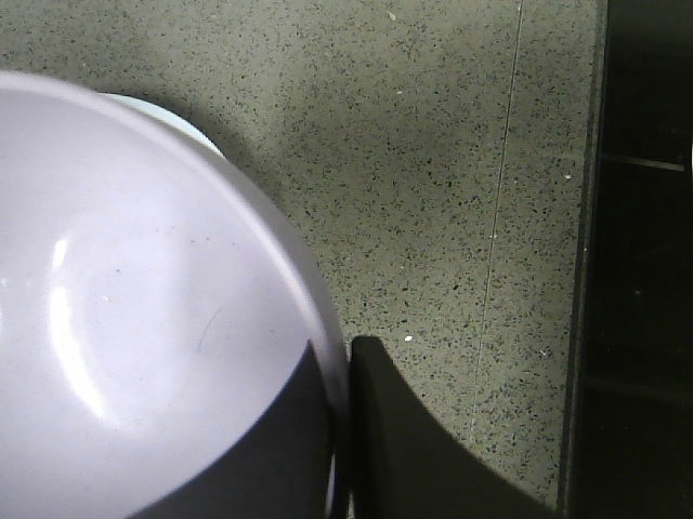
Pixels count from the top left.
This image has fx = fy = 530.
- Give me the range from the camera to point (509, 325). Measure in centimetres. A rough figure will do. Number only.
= 34
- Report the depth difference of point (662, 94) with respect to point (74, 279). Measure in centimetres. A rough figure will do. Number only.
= 21
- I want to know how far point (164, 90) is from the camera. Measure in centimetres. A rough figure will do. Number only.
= 39
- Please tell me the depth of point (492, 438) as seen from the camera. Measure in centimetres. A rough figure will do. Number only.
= 32
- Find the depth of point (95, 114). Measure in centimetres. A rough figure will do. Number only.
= 13
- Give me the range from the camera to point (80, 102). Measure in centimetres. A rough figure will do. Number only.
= 11
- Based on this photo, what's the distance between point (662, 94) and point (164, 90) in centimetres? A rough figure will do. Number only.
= 35
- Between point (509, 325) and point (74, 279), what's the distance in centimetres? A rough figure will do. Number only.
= 26
